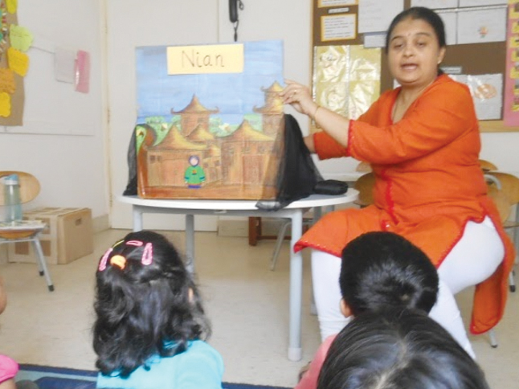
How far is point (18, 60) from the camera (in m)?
3.752
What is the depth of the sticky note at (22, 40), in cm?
377.7
